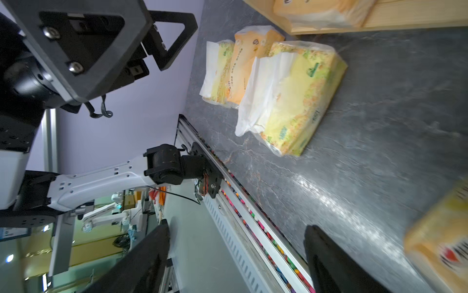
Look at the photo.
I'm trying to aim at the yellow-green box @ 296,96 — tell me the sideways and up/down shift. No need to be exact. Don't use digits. seven centimetres right; five centimetres up
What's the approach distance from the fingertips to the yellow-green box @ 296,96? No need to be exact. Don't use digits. fourteen centimetres
